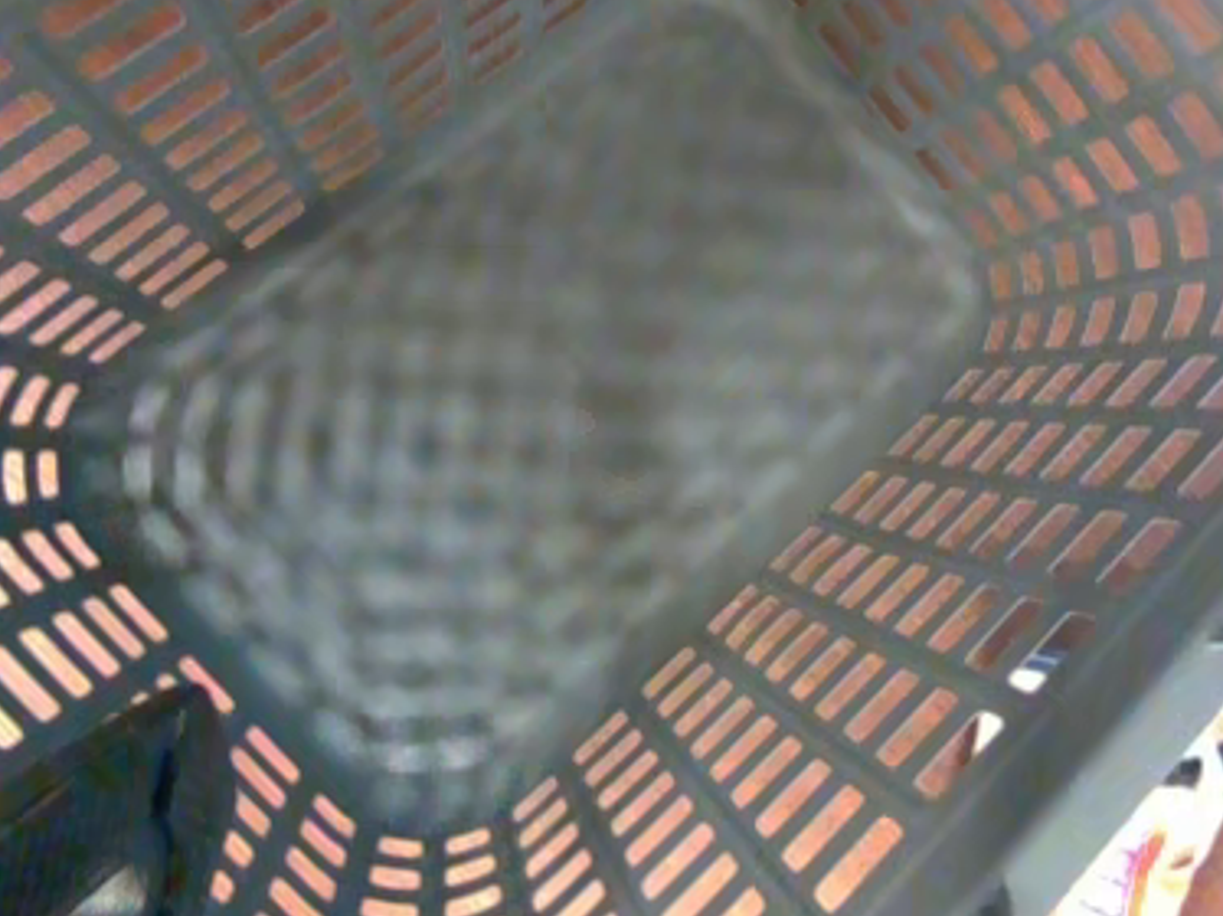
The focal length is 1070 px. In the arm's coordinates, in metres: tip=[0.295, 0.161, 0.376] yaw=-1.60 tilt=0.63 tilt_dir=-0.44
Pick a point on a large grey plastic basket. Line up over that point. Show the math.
Large grey plastic basket: pixel (600, 273)
Going straight down, the gripper lands at: (511, 536)
Offset right in the picture ~ 0.034 m
Offset up in the picture ~ 0.113 m
Picture right, in the arm's axes = (cos(yaw), sin(yaw)) = (cos(-1.60), sin(-1.60)) = (-0.029, -1.000)
Picture up, in the arm's axes = (-sin(yaw), cos(yaw)) = (1.000, -0.029)
Move = offset right * picture right + offset up * picture up = 0.034 * (-0.029, -1.000) + 0.113 * (1.000, -0.029) = (0.112, -0.037) m
Goal = tip + move = (0.295, 0.161) + (0.112, -0.037) = (0.407, 0.124) m
Distance to move = sqrt(0.112**2 + (-0.037)**2) = 0.118 m
Lined up already (within 0.02 m)? 0.118 >= 0.02, so no
